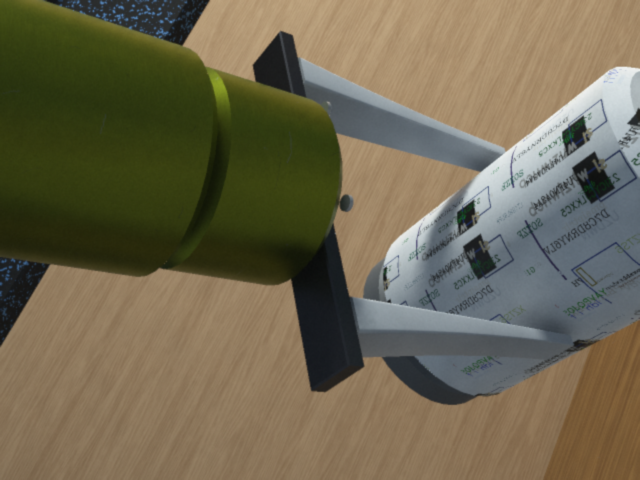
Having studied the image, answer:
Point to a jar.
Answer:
[530, 244]

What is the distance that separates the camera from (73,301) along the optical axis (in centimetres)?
144.0

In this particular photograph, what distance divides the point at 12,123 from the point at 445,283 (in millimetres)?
179

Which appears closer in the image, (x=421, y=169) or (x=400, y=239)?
(x=400, y=239)

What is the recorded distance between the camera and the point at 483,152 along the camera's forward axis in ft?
1.080

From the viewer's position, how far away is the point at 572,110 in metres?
0.283

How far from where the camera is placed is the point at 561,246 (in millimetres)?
277

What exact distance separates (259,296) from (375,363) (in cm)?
22.8

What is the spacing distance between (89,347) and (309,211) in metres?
1.254

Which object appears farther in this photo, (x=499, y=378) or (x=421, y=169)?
(x=421, y=169)

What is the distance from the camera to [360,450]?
1.303 m

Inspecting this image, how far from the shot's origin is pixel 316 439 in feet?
4.315

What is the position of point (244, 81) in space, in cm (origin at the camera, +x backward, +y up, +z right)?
(-23.1, 4.4, -2.1)

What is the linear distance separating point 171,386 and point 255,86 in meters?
1.193

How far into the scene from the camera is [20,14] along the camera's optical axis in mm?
187

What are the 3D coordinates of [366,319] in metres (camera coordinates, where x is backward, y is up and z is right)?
(-0.234, -0.022, 0.013)

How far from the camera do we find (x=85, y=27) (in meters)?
0.198

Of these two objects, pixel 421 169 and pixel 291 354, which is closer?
pixel 291 354
